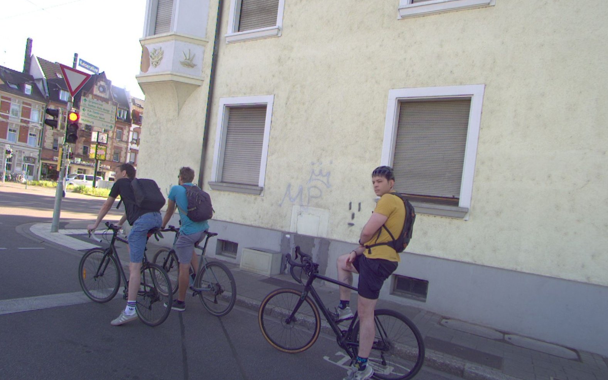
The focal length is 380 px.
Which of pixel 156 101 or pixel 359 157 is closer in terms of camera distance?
pixel 359 157

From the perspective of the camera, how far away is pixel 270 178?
806cm

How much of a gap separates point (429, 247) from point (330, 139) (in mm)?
2661

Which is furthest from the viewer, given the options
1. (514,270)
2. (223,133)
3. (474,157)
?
(223,133)

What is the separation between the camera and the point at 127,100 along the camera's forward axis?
6759 centimetres

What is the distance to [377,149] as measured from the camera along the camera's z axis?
22.9 feet

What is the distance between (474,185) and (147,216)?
4914 millimetres

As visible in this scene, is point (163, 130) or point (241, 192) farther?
point (163, 130)

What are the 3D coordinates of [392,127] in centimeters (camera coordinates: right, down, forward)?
(156, -105, 690)

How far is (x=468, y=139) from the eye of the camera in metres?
6.30

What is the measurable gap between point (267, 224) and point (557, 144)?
5171 mm

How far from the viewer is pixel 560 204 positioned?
5.67 metres

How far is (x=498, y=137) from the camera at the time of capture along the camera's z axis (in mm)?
6114

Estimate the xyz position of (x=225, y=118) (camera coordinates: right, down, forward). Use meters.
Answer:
(-1.83, -1.59, 8.85)

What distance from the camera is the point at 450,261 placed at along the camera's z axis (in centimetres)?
618

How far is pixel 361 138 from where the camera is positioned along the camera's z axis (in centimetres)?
715

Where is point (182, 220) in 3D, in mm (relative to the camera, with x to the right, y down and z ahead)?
(-1634, 387, 5014)

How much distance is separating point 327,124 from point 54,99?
6070cm

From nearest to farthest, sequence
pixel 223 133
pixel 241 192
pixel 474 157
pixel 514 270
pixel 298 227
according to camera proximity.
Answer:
pixel 514 270
pixel 474 157
pixel 298 227
pixel 241 192
pixel 223 133

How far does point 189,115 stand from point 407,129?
531 centimetres

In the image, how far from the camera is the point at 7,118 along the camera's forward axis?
49256mm

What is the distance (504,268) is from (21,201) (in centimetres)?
2083

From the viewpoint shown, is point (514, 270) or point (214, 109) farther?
point (214, 109)
